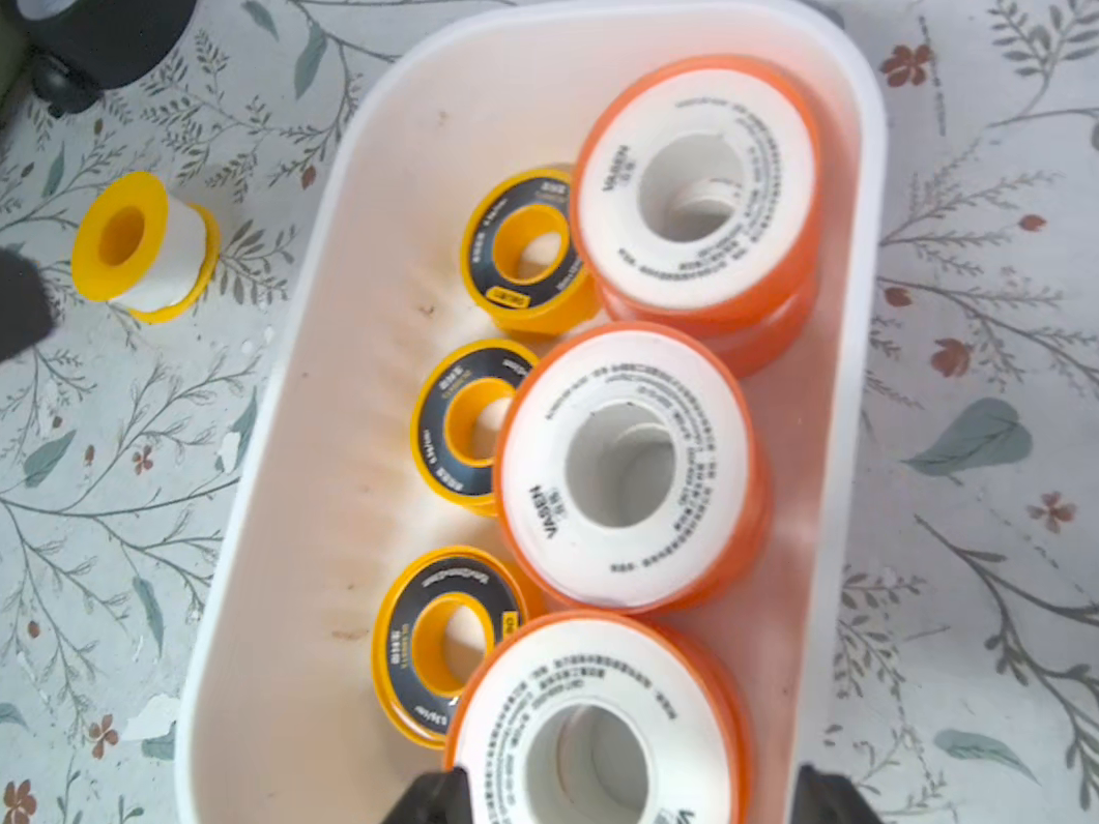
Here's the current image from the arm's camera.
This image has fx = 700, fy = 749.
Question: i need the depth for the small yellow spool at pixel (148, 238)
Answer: 30.2 cm

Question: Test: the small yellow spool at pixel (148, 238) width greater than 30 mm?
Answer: yes

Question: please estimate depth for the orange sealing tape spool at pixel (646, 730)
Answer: 16.3 cm

